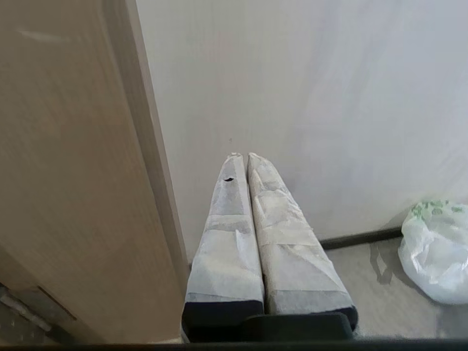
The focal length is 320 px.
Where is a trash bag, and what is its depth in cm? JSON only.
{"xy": [464, 259], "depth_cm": 62.8}
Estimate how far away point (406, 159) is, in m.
0.634
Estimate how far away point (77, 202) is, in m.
0.310
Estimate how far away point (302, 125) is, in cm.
51.1
